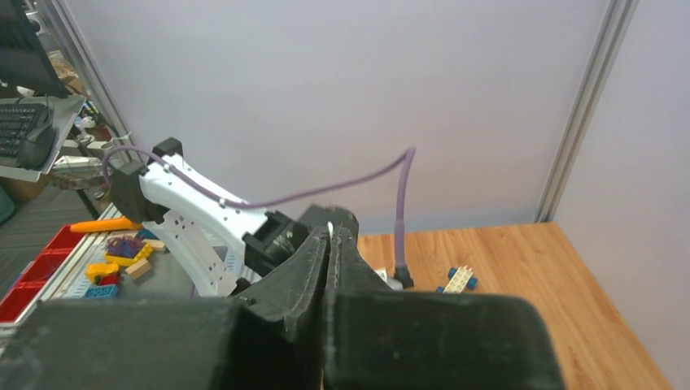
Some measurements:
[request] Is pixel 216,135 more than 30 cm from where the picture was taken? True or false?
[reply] true
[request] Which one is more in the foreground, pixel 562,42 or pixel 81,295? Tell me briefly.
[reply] Between pixel 562,42 and pixel 81,295, the one closer to the camera is pixel 562,42.
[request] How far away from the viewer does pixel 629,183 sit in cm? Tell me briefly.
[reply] Seen from the camera, pixel 629,183 lies at a depth of 65.6 cm.
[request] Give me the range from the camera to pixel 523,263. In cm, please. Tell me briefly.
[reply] Pixel 523,263 has a depth from the camera of 82.2 cm.
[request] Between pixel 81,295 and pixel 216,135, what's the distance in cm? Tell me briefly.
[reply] Taking depth into account, pixel 81,295 and pixel 216,135 are 52.1 cm apart.
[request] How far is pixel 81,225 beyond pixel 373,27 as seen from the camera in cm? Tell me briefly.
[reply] From the camera, pixel 81,225 is more distant than pixel 373,27 by 36.9 cm.
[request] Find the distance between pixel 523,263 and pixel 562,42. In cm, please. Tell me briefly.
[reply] The vector from pixel 523,263 to pixel 562,42 has a length of 48.5 cm.
